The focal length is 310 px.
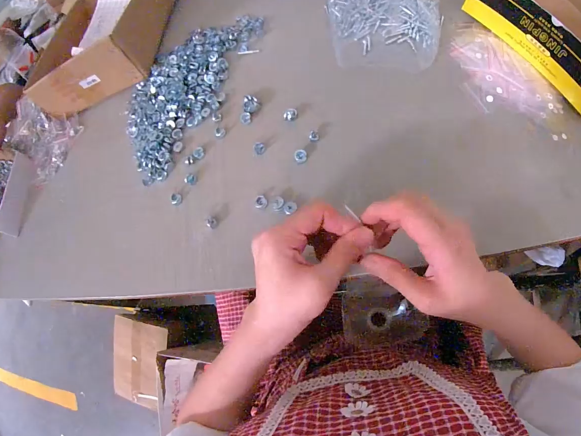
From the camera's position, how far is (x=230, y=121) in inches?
15.83

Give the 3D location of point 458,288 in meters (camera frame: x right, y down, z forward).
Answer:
(0.136, 0.058, 0.221)

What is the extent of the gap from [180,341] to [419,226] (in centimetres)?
85.9

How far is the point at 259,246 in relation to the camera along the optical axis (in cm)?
24.9

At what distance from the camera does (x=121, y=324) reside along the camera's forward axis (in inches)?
35.54

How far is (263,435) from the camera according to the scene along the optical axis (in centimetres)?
21.4

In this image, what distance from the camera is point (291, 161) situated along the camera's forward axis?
36.5 centimetres

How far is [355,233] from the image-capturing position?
0.25m

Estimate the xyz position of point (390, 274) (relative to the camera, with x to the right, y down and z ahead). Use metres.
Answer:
(0.082, 0.047, 0.244)

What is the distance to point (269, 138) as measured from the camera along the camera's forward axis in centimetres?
37.9

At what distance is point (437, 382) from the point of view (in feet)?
0.77

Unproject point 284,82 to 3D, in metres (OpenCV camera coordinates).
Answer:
(-0.015, -0.188, 0.405)

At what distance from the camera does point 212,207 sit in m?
0.36
